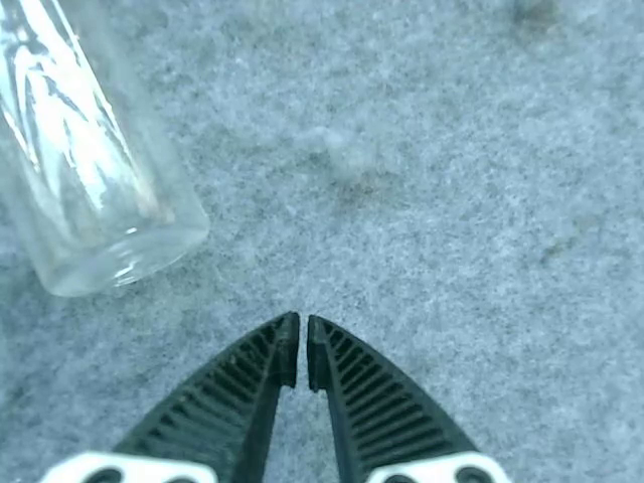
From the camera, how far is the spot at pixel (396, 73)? 14.8 cm
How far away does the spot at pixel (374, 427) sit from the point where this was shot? 8.6 cm
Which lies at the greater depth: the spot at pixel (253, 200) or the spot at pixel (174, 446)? the spot at pixel (253, 200)
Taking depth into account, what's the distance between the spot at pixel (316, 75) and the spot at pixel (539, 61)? 7.3 cm
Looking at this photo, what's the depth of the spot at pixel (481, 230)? 14.1 cm
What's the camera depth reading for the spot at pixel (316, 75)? 14.7 cm
